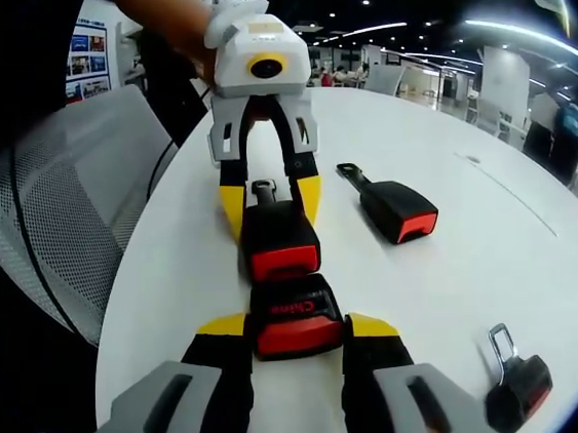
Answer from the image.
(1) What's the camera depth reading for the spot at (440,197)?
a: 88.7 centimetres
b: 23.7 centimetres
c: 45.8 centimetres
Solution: b
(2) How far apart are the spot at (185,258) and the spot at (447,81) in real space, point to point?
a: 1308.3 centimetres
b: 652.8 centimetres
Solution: b
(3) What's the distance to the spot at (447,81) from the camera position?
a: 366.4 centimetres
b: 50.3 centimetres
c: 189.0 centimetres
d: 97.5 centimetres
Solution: a
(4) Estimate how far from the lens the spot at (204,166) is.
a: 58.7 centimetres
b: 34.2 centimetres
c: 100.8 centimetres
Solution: b
